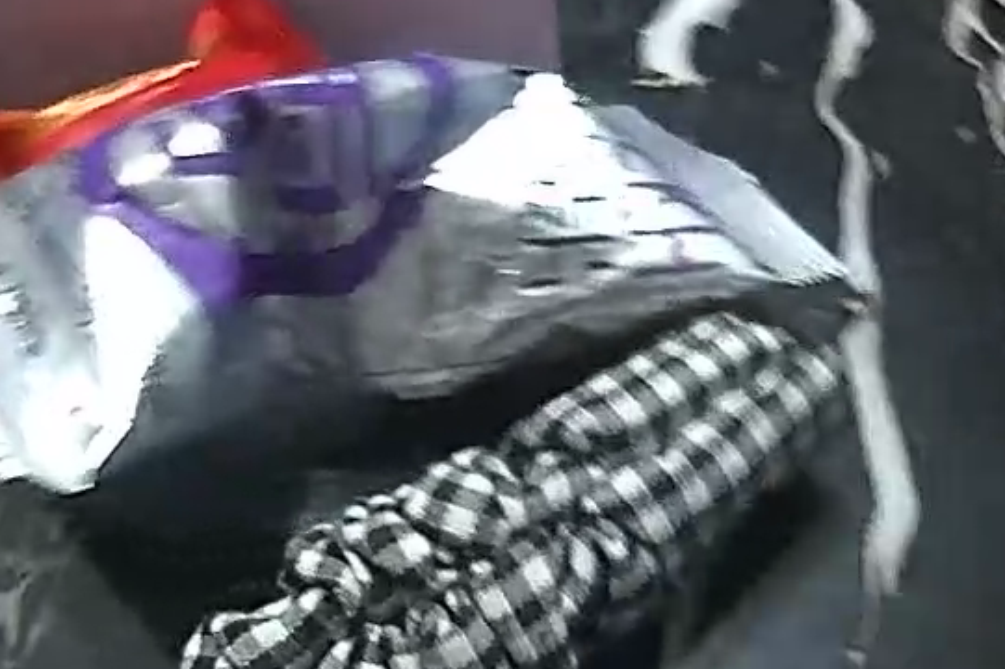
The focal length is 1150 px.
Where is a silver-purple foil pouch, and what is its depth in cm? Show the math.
Pixel: (272, 261)
Edge pixels: (315, 73), (390, 401)
Size in pixels = sqrt((390 - 315)^2 + (401 - 73)^2) = 336 px
Real size: about 4.3 cm
Depth = focal length * real size / size in pixels = 1150 * 4.3 / 336 = 14.7 cm
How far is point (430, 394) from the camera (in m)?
0.151
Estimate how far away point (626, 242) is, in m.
0.147
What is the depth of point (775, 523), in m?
0.152
